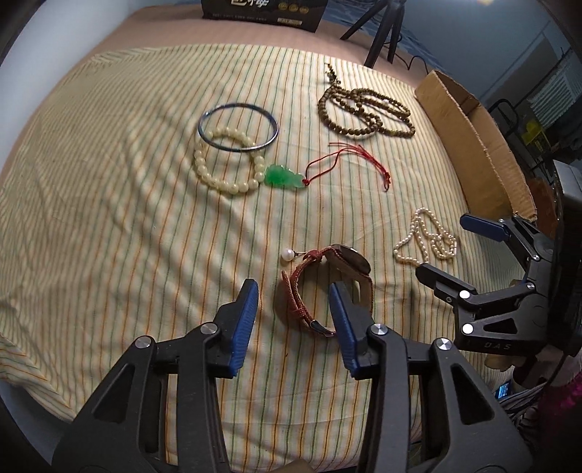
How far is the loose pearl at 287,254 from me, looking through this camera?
0.151 m
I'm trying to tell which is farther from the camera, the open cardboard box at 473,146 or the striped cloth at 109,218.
the open cardboard box
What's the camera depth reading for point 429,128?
0.261 m
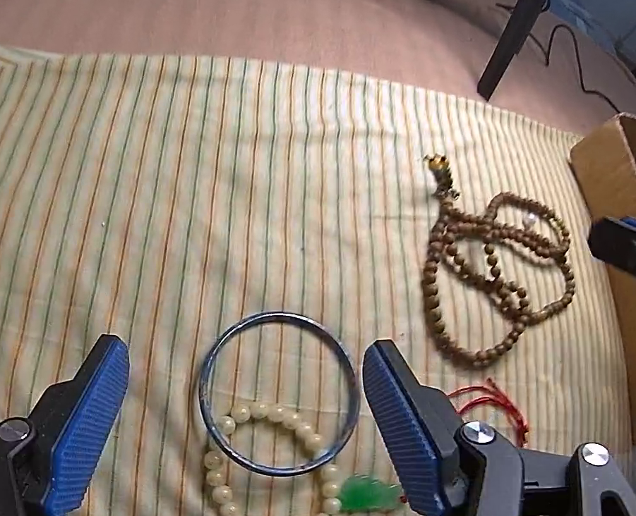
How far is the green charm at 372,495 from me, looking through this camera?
0.176 m
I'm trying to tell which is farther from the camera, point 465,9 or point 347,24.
point 465,9
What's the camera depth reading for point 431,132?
0.271 m
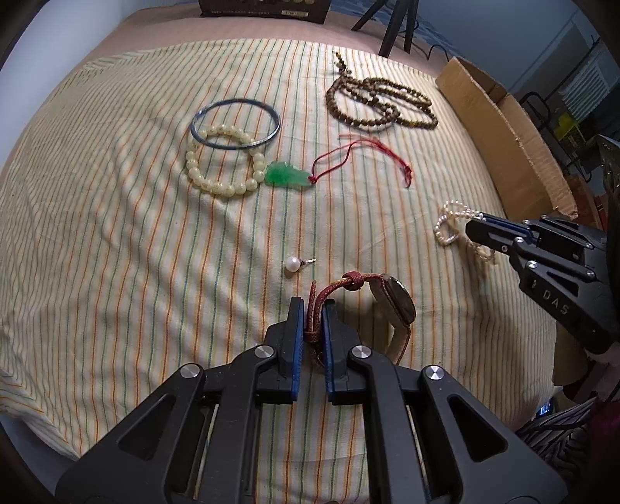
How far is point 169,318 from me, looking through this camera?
0.115 m
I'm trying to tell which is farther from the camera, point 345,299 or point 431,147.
point 431,147
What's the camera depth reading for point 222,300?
0.125 m
